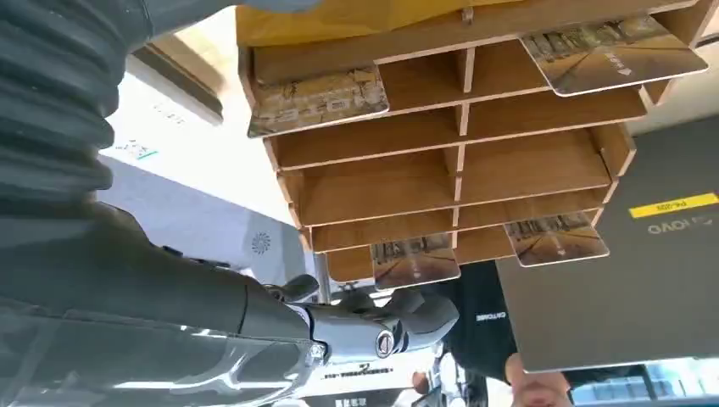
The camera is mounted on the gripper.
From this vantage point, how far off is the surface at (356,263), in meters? 0.294
